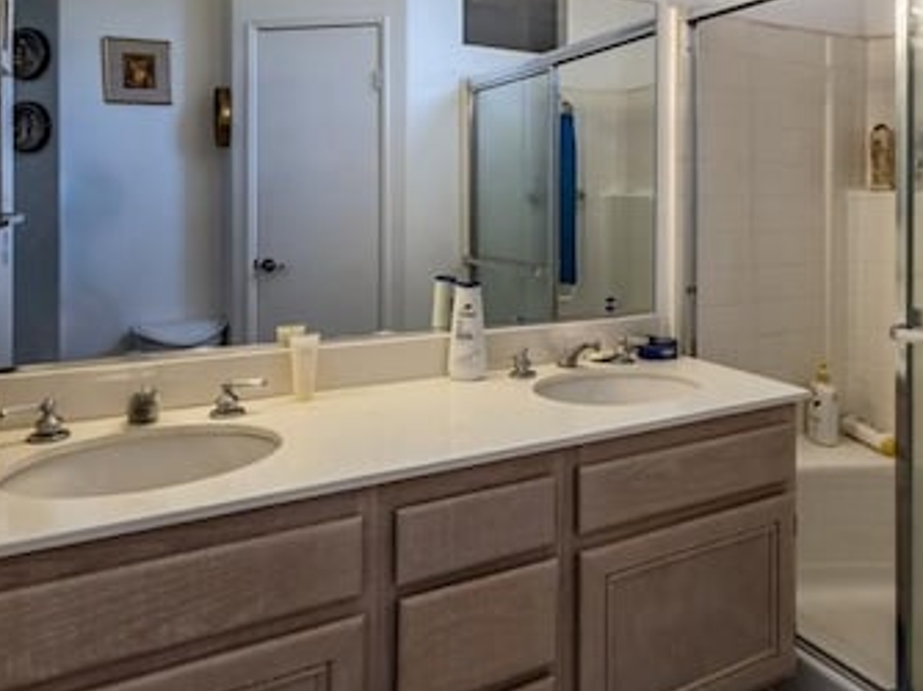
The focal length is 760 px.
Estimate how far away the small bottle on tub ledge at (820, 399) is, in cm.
270.3
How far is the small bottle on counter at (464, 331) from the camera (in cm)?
198.3
